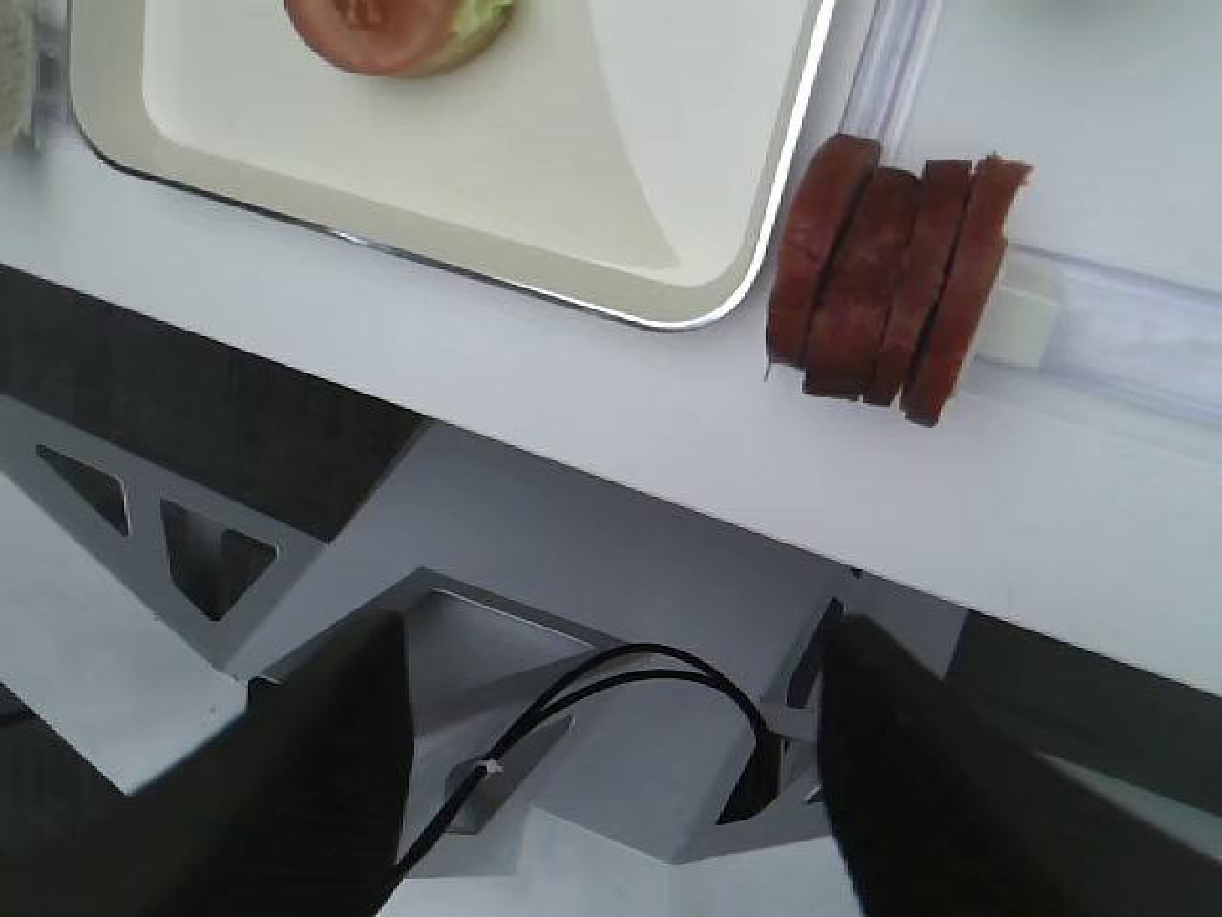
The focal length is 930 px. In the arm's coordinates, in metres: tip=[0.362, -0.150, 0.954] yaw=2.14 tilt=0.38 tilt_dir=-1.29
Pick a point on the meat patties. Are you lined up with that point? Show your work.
Meat patties: at (886, 281)
Where the gripper would land: (828, 386)
Gap right in the image ≈ 0.019 m
Gap up in the image ≈ 0.039 m
Image right, in the arm's axes = (cos(yaw), sin(yaw)) = (cos(2.14), sin(2.14)) = (-0.539, 0.842)
Image up, in the arm's axes = (-sin(yaw), cos(yaw)) = (-0.842, -0.539)
Move = gap right × image right + gap up × image up = 0.019 × (-0.539, 0.842) + 0.039 × (-0.842, -0.539) = (-0.043, -0.005) m
Goal = tip + move = (0.362, -0.150) + (-0.043, -0.005) = (0.319, -0.155) m
Distance to move = √((-0.043)² + (-0.005)²) = 0.043 m
Lined up (within 0.02 m)? 0.043 ≥ 0.02, so no
